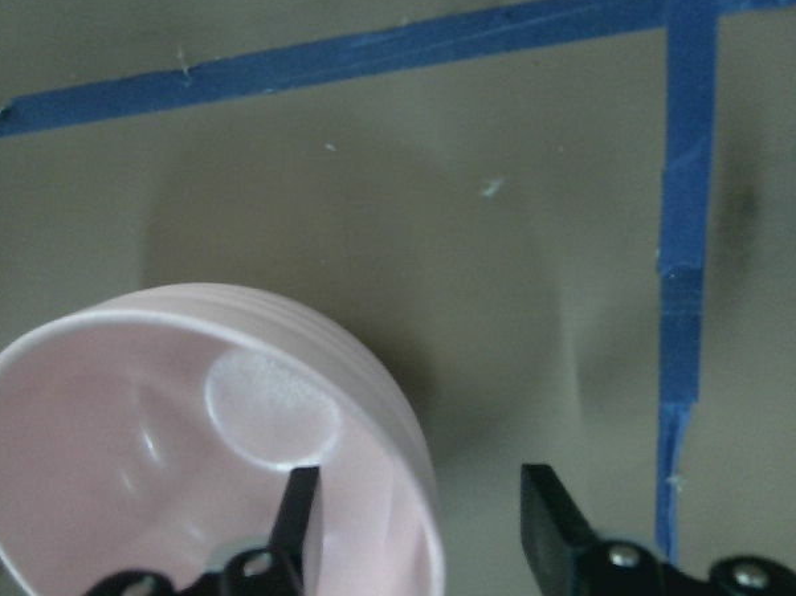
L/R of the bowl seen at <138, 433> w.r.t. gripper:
left
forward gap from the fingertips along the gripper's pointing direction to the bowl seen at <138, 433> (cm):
3.9
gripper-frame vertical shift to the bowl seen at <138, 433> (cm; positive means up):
+0.4
